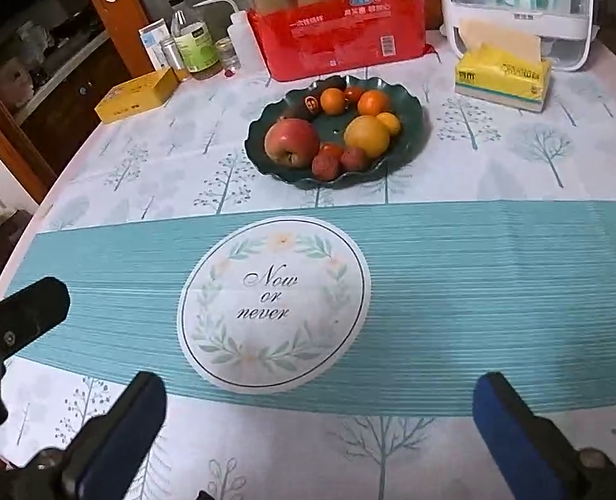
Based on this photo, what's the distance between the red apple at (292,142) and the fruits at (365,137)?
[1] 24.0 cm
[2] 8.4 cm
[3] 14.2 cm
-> 2
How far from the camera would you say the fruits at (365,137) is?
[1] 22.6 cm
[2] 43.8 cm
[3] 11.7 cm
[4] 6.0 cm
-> 2
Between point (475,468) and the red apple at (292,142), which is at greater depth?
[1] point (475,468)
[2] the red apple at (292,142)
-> 2
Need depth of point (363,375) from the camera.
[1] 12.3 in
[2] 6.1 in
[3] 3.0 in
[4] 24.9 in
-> 1
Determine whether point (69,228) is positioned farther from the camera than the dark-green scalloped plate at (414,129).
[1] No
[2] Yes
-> 2
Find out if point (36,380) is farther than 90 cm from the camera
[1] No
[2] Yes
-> 1
